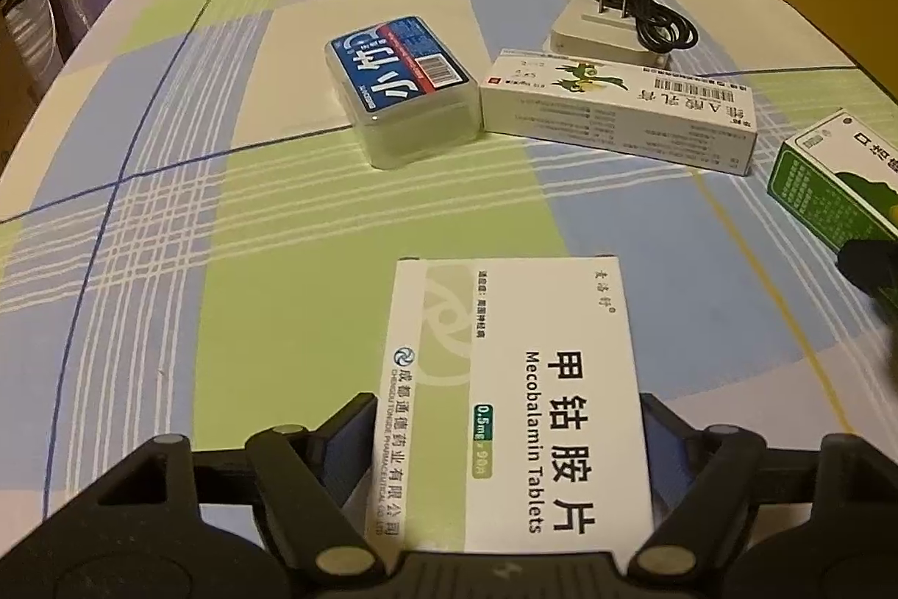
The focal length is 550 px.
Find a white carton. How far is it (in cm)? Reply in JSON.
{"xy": [510, 424], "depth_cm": 13.3}
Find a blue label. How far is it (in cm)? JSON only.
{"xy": [396, 62], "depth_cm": 23.8}
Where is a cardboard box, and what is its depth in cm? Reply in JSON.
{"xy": [629, 109], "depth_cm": 22.3}
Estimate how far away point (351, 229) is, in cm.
21.7
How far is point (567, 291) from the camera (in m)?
0.159
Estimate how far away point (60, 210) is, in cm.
23.1
